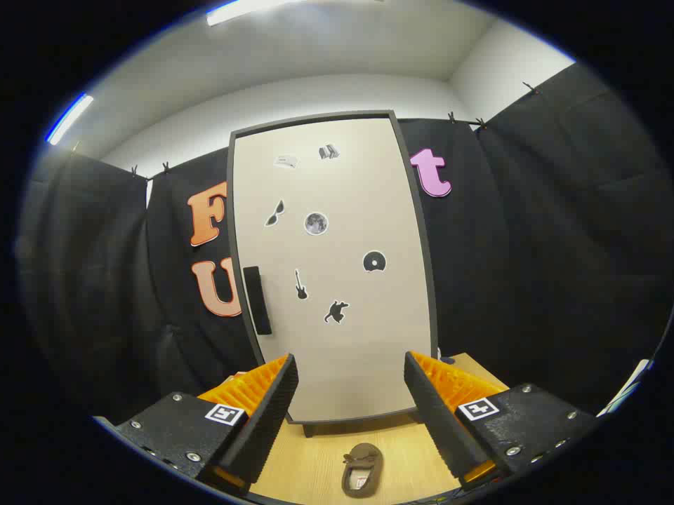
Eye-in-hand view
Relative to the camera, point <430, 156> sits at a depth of 1.04 metres.
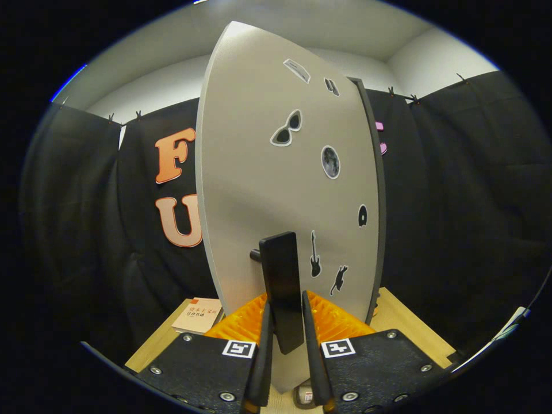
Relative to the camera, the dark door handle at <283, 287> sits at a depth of 0.13 metres.
